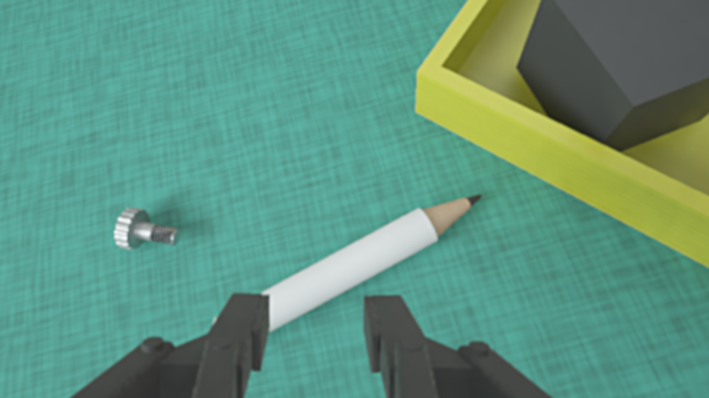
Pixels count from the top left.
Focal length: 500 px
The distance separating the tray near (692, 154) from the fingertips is 18.3 cm.
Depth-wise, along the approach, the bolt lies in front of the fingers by 8.5 cm.
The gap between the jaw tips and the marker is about 6.5 cm.
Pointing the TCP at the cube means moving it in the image up.
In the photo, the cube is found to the right of the gripper.
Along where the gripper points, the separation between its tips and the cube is 4.2 cm.
